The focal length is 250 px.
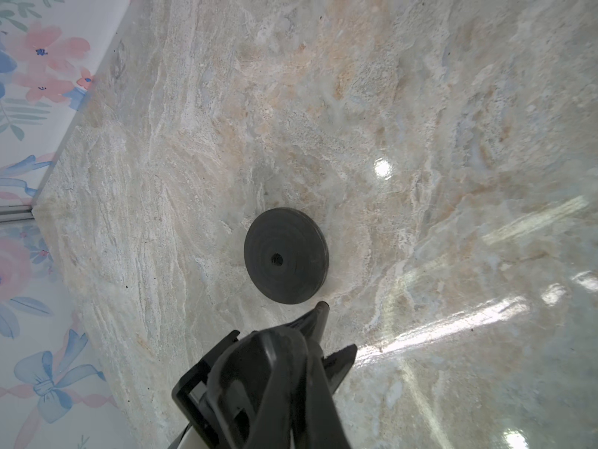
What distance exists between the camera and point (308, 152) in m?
0.290

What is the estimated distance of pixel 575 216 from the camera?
201 mm

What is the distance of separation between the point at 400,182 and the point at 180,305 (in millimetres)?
388

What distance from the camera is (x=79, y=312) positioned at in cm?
59.3

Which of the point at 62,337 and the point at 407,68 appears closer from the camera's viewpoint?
the point at 407,68

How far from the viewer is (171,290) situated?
431 millimetres

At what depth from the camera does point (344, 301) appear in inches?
11.67

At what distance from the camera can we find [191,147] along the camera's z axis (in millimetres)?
366

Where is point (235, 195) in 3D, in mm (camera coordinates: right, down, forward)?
(-87, -37, 344)

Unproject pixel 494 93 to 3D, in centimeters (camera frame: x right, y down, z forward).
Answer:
(16.6, -10.3, 21.1)

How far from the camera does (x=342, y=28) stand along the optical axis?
25.6 cm

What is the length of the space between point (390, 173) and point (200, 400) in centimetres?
24.0

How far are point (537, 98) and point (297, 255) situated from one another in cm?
25.3

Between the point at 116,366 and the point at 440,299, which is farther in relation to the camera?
the point at 116,366

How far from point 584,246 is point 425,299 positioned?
0.418 ft

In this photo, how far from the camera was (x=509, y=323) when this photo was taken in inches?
9.03

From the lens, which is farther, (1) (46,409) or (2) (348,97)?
(1) (46,409)

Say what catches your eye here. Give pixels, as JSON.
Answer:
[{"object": "rod", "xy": [322, 310]}]
